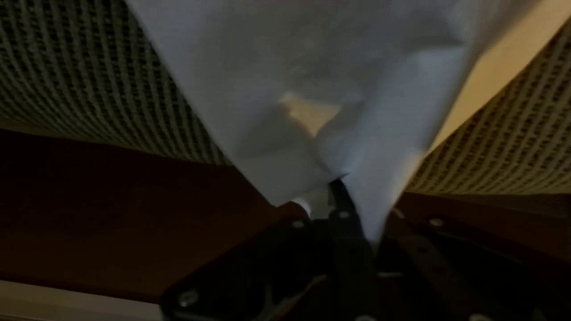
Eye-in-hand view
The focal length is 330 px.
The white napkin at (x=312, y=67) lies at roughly 4.7 inches from the camera.
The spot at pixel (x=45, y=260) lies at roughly 15.0 inches from the camera.
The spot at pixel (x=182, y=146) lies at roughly 6.5 inches from the camera.
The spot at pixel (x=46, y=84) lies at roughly 5.2 inches from the camera.
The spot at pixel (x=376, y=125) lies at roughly 4.8 inches from the camera.
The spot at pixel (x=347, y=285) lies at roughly 3.2 inches from the camera.
